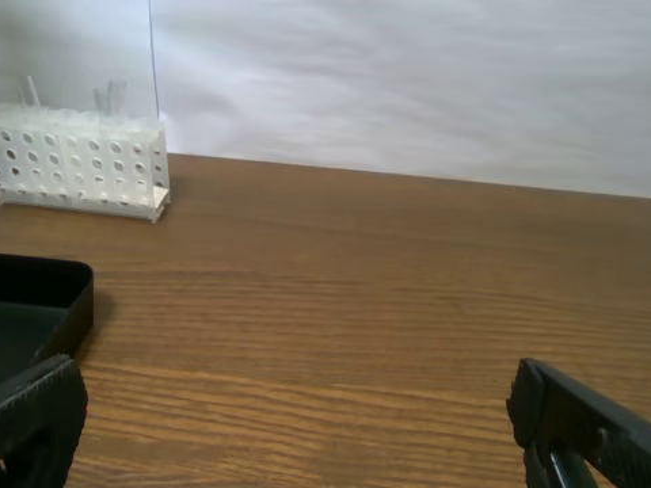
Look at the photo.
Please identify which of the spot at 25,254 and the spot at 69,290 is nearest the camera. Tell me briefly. I'd say the spot at 69,290.
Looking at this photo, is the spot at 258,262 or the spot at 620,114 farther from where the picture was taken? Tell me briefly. The spot at 620,114 is further.
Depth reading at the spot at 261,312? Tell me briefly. Estimated at 36.6 cm.
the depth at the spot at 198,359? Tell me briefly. Maybe 31.4 cm.
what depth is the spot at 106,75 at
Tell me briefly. Somewhere near 55.9 cm.
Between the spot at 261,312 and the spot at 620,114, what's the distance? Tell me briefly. Just about 55.3 cm.
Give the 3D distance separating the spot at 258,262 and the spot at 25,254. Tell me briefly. Straight line: 21.4 cm.
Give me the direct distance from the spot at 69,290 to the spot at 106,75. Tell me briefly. It's about 35.9 cm.
